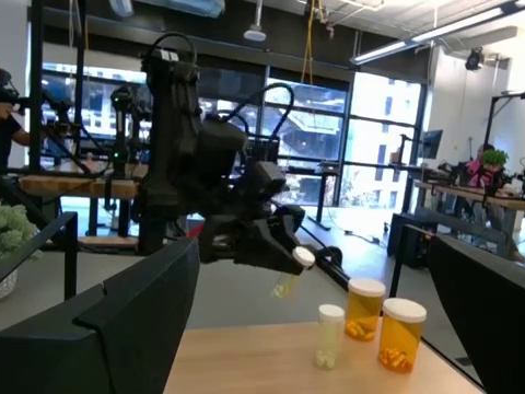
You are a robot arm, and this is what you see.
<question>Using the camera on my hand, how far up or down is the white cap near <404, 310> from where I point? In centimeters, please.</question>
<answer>19.2 cm down</answer>
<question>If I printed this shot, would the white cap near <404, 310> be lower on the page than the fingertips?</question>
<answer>yes</answer>
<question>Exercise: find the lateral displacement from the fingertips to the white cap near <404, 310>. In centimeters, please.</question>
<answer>11.2 cm to the right</answer>
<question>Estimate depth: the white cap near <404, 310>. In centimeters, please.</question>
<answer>38.1 cm</answer>
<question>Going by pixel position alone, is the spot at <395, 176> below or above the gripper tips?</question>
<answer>above</answer>
